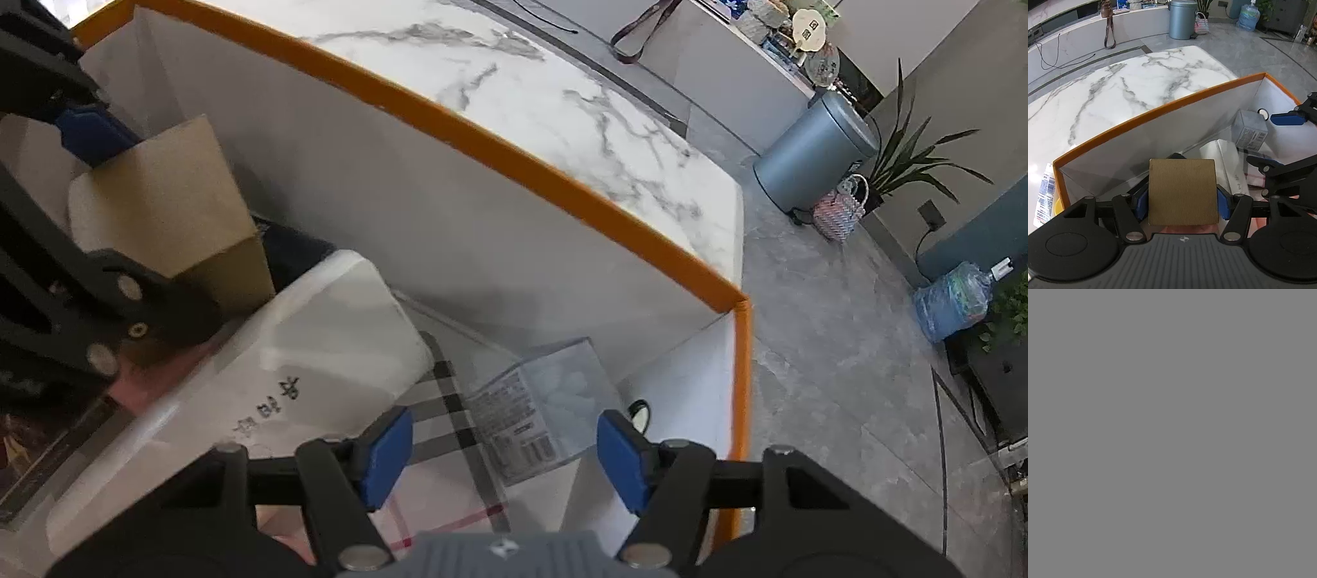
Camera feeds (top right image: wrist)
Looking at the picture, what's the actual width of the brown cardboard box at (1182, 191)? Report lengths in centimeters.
Approx. 5.4 centimeters.

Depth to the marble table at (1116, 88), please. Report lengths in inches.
Approx. 12.9 inches.

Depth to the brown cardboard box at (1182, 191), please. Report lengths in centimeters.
Approx. 12.8 centimeters.

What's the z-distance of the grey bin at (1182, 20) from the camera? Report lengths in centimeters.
Approx. 115.2 centimeters.

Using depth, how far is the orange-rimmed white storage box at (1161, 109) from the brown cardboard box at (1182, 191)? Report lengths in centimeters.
Approx. 7.7 centimeters.

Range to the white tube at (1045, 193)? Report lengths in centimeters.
Approx. 17.4 centimeters.

